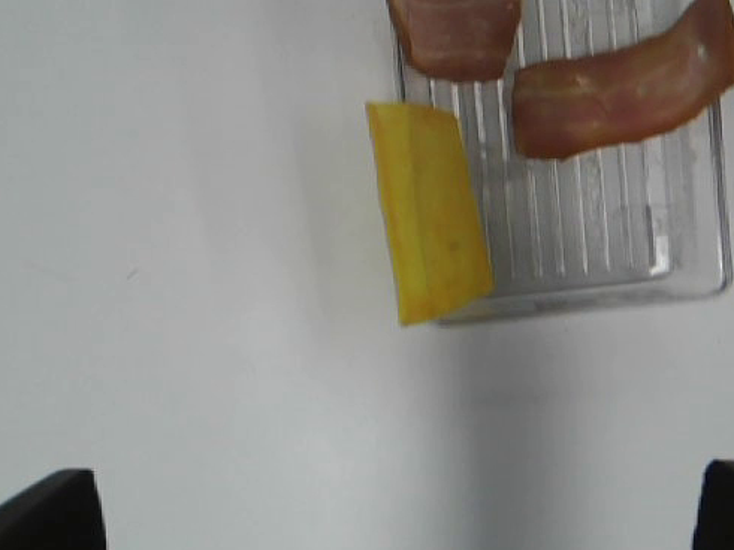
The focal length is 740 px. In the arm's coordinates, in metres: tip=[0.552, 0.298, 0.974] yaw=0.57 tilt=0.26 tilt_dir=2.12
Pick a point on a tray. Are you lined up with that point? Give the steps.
Tray: pixel (616, 224)
Going straight down, the gripper lands at: (387, 337)
Offset right in the picture ≈ 0.110 m
Offset up in the picture ≈ 0.057 m
Picture right, in the arm's axes = (cos(yaw), sin(yaw)) = (cos(0.57), sin(0.57)) = (0.842, 0.540)
Picture up, in the arm's axes = (-sin(yaw), cos(yaw)) = (-0.540, 0.842)
Move = offset right × picture right + offset up × picture up = 0.110 × (0.842, 0.540) + 0.057 × (-0.540, 0.842) = (0.062, 0.107) m
New position = tip + move = (0.552, 0.298) + (0.062, 0.107) = (0.614, 0.405) m
Length of the move = √(0.062² + 0.107²) = 0.124 m
Lined up (within 0.02 m)? 0.124 ≥ 0.02, so no
